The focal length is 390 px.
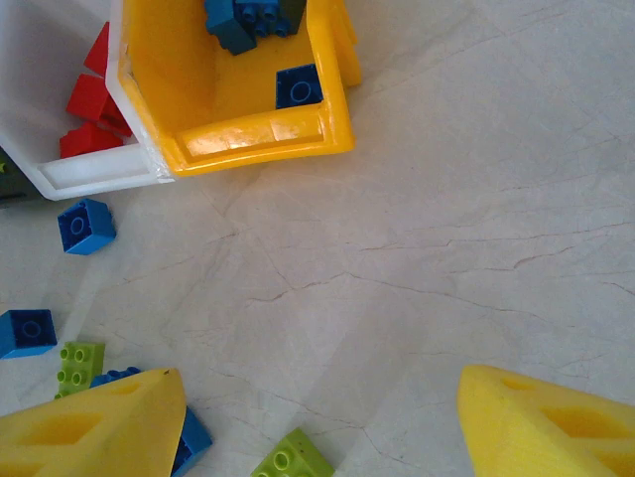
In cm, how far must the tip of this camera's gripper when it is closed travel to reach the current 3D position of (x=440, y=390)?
13.5

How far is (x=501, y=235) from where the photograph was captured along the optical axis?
20.4 cm

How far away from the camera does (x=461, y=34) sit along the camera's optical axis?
0.749ft

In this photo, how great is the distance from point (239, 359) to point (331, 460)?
8.1 centimetres

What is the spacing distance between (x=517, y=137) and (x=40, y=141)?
1.043 feet

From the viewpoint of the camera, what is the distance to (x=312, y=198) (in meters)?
0.247

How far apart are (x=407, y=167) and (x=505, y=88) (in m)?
0.067

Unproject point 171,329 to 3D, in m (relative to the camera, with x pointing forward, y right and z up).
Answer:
(0.271, -0.099, -0.062)

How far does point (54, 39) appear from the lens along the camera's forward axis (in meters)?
0.298

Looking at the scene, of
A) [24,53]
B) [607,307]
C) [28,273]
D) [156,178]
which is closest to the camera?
[607,307]

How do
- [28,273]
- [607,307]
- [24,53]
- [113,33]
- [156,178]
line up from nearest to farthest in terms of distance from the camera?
1. [607,307]
2. [113,33]
3. [156,178]
4. [24,53]
5. [28,273]

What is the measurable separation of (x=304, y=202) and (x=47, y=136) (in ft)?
0.663

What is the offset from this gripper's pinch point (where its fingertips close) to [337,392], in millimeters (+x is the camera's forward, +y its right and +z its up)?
(130, 13, -52)

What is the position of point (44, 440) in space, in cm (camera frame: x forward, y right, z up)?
(6.8, -4.7, -3.5)

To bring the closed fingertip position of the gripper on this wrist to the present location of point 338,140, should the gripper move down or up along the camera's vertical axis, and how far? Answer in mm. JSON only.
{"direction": "up", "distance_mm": 88}

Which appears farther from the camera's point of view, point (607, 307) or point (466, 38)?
point (466, 38)

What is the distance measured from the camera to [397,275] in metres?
0.220

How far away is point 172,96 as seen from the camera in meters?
0.240

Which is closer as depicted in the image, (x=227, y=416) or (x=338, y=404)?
(x=338, y=404)

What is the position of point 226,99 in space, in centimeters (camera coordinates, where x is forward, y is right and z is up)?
(27.9, -6.2, 10.0)

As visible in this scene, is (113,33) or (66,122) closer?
(113,33)

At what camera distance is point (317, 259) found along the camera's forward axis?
240mm

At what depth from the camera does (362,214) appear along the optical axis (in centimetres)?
23.4

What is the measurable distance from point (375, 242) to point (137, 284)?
0.591 feet

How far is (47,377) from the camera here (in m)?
0.308

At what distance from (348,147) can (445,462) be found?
171mm

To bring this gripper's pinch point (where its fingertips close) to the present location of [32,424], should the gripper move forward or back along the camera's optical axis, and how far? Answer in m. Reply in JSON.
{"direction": "back", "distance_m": 0.027}
